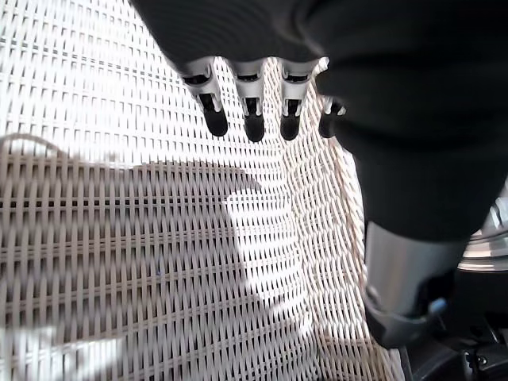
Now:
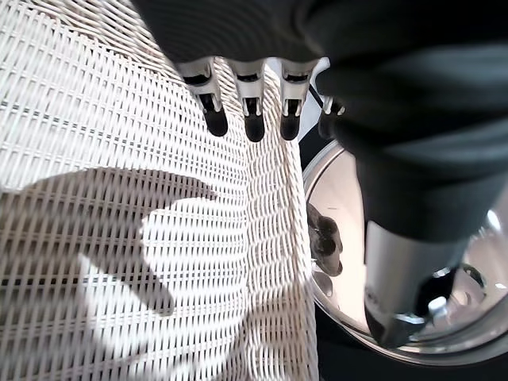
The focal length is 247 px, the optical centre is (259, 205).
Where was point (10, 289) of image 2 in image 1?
[70, 211]
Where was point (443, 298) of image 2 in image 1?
on the gripper
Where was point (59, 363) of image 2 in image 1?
[127, 275]
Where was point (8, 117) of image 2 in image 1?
[31, 58]
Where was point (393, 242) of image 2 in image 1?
on the gripper
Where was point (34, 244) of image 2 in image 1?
[82, 173]
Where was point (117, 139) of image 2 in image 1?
[135, 71]
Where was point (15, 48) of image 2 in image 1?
out of view
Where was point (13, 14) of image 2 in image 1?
out of view
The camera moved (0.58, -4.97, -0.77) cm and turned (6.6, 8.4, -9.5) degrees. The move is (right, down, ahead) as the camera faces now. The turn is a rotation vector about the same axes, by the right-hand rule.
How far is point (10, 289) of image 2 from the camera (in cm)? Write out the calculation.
Match in image 1: (70, 211)
Lens distortion: small
Corrected for the turn = (70, 211) rotated by (-6.6, -8.4, 9.5) degrees = (4, 203)
Shift in y = 203 - 289 = -86 px
Pixels from centre = 203 - 205 = -2 px
Depth = (focal length * move down - pixels from centre * move ahead) / shift = (247 * (-4.97) - (-2) * (-0.77)) / (-86) = (-1227.59 - 1.54) / (-86) = -1229.13 / (-86) = 14.3 cm
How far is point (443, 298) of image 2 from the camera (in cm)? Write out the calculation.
Match in image 1: it moves with the camera, so can't triangulate
Depth ~ 7.2 cm
